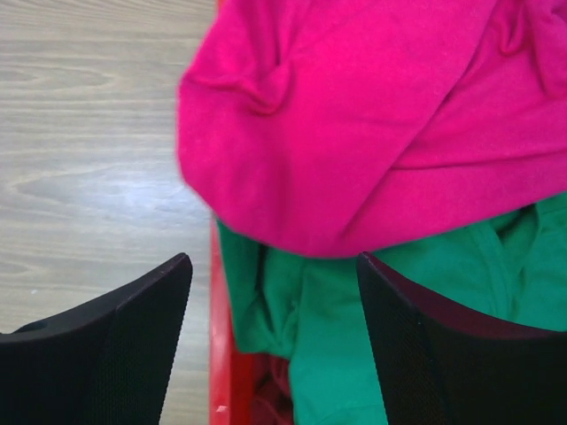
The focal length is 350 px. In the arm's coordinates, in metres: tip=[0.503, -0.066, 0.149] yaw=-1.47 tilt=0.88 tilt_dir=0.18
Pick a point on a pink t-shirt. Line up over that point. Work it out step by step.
Pink t-shirt: at (349, 127)
Going straight down, the gripper lands at: (280, 252)
Gap right in the picture ≈ 0.037 m
Gap up in the picture ≈ 0.067 m
Picture right, in the arm's axes = (cos(yaw), sin(yaw)) = (cos(-1.47), sin(-1.47)) = (0.101, -0.995)
Picture up, in the arm's axes = (-sin(yaw), cos(yaw)) = (0.995, 0.101)
Move = gap right · picture right + gap up · picture up = 0.037 · (0.101, -0.995) + 0.067 · (0.995, 0.101) = (0.070, -0.030) m
New position = tip + move = (0.503, -0.066) + (0.070, -0.030) = (0.573, -0.096) m
Distance to move = √(0.070² + (-0.030)²) = 0.076 m
Lined up before moving (within 0.02 m)? 0.076 ≥ 0.02, so no
